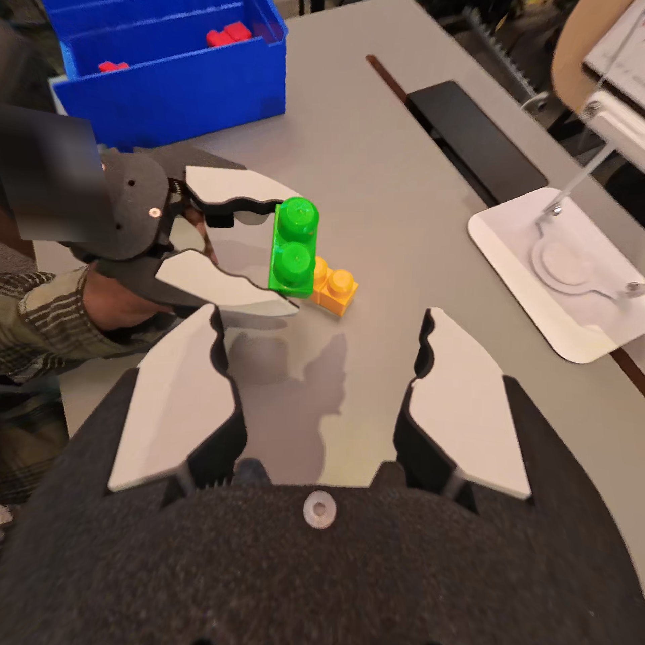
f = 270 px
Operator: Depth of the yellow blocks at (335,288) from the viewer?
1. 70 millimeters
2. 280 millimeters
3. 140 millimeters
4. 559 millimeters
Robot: 2. 280 millimeters
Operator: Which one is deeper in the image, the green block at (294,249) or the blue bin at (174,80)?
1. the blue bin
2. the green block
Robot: 1. the blue bin
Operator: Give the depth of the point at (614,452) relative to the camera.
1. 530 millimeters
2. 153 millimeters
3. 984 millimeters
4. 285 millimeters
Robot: 4. 285 millimeters
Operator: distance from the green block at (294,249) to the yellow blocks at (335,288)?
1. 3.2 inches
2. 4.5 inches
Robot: 2. 4.5 inches
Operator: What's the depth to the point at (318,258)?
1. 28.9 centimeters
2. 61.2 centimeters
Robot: 1. 28.9 centimeters
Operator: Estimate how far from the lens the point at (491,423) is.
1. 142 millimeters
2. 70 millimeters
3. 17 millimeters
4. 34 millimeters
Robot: 2. 70 millimeters
